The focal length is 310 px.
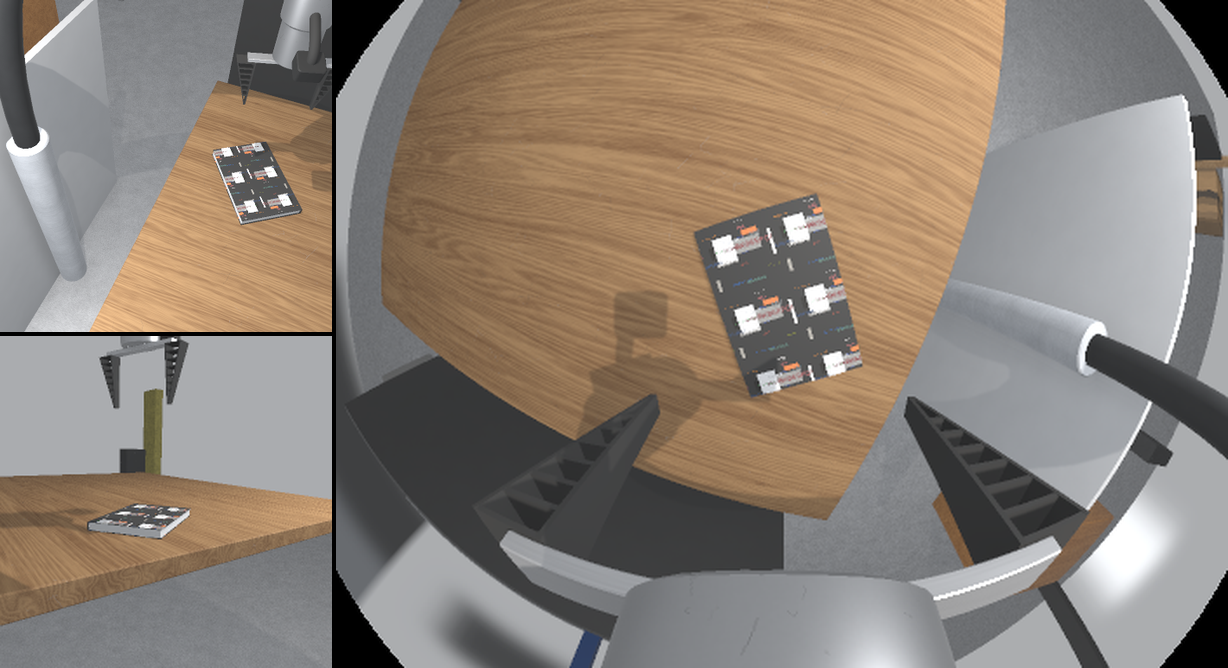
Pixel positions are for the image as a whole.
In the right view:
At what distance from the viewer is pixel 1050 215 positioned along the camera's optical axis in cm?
48.0

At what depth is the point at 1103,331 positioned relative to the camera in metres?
0.305

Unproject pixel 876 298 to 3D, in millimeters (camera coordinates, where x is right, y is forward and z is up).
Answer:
(99, 317, 37)

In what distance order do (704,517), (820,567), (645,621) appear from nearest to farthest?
(645,621)
(704,517)
(820,567)

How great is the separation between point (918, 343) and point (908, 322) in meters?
0.029

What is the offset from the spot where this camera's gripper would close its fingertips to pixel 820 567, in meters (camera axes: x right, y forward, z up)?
(0.208, 1.204, -1.210)

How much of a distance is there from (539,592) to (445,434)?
1.476ft

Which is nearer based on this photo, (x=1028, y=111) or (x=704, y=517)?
(x=704, y=517)

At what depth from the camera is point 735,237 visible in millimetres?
287

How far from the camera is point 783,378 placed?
0.325 meters

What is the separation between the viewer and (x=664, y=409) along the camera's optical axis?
1.157ft

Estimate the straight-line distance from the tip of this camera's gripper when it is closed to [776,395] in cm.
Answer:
22.0

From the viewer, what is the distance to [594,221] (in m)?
0.293

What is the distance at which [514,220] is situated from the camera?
28.6 cm

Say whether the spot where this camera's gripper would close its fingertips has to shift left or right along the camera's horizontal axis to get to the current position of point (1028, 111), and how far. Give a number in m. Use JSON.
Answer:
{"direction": "right", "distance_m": 0.977}

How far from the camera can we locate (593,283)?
1.021 feet

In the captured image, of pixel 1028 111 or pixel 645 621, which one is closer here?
pixel 645 621

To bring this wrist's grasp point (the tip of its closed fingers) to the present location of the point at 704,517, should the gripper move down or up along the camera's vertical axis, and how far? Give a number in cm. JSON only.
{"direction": "down", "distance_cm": 36.1}

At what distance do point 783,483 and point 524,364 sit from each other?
400 millimetres

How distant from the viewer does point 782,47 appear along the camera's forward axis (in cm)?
24.1

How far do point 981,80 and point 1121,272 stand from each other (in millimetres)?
383

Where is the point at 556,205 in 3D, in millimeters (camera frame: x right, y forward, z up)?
(-269, 285, 153)

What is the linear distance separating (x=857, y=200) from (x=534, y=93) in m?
0.458

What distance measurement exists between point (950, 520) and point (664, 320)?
1372 mm

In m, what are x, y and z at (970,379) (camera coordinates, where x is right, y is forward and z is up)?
(0.459, 0.662, -0.112)

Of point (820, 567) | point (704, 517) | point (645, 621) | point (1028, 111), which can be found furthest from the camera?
point (820, 567)
